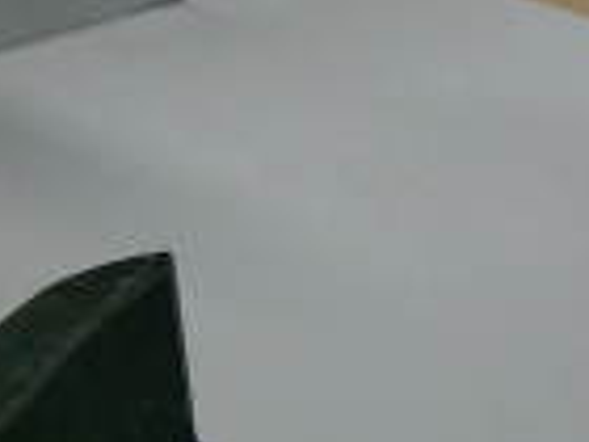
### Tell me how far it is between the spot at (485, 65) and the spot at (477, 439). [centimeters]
23.6 centimeters

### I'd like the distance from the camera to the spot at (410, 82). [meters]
0.400 meters

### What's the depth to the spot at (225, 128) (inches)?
14.3 inches

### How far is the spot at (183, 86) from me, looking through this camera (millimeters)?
401 millimeters

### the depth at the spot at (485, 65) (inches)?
16.3 inches

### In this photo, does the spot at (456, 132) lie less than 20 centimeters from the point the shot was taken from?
no

